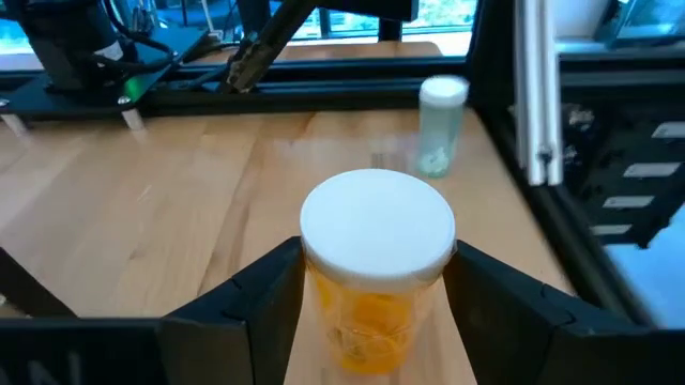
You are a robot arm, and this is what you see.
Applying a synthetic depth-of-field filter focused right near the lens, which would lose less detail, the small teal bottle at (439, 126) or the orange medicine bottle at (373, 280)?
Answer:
The orange medicine bottle
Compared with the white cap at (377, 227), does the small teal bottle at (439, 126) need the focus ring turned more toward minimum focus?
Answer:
No
